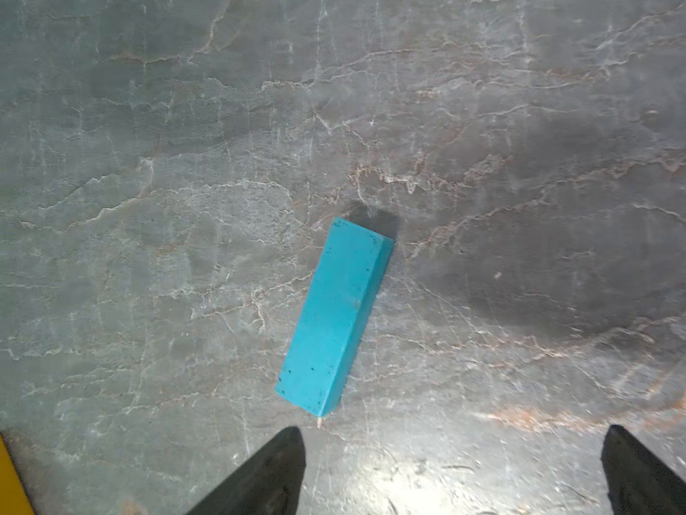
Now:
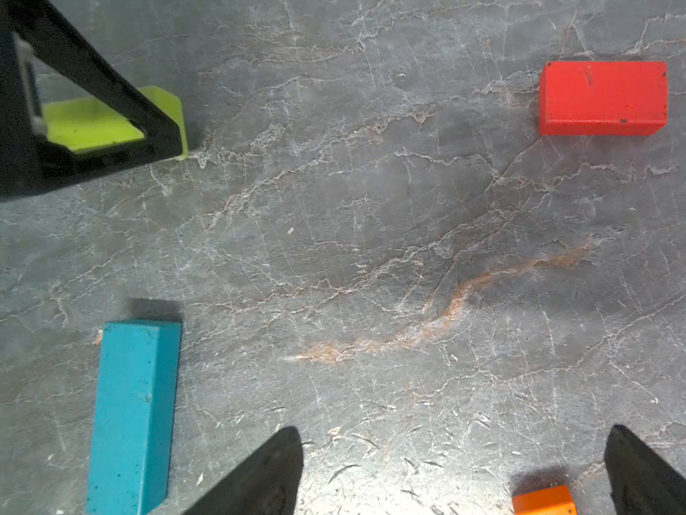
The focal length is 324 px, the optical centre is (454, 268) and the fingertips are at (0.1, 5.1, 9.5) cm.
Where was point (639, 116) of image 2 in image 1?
out of view
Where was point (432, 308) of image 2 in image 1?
[659, 396]
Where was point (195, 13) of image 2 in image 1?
[421, 27]
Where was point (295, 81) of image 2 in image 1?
[522, 108]
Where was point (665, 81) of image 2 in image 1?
out of view
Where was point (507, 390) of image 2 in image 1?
out of view
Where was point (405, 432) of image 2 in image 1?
out of view
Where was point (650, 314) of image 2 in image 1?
out of view
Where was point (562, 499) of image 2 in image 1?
out of view
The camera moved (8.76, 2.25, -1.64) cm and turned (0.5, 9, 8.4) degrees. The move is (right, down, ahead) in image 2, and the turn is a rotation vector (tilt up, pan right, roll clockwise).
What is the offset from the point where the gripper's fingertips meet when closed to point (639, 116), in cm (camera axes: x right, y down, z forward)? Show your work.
Same point in image 1: out of view, so can't triangulate
Estimated depth ≈ 16.2 cm
Right of the camera ≈ 9.3 cm
Down from the camera ≈ -7.1 cm
From the fingertips = (right, down, depth) - fingertips = (9.3, -7.1, 16.2) - (0.1, 5.1, 9.5) = (9.2, -12.2, 6.7) cm
Between the fingers? no
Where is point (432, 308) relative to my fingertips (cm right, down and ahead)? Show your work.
Same point in image 1: (659, 396)
Lens distortion: small
Without the rotation = (659, 396) rotated by (-0.5, -9, -8.4) degrees = (609, 363)
Shift in x = 609 - 432 = 177 px
Pixels from centre = 609 - 454 = 155 px
Depth = (focal length × move right - pixels from centre × move ahead) / shift = (324 × 8.76 - 155 × (-1.64)) / 177 = (2838.24 - (-254.2)) / 177 = 3092.44 / 177 = 17.5 cm
Right of the camera ≈ -1.2 cm
Down from the camera ≈ 2.0 cm
From the fingertips = (right, down, depth) - fingertips = (-1.2, 2.0, 17.5) - (0.1, 5.1, 9.5) = (-1.3, -3.1, 8.0) cm
Between the fingers? no
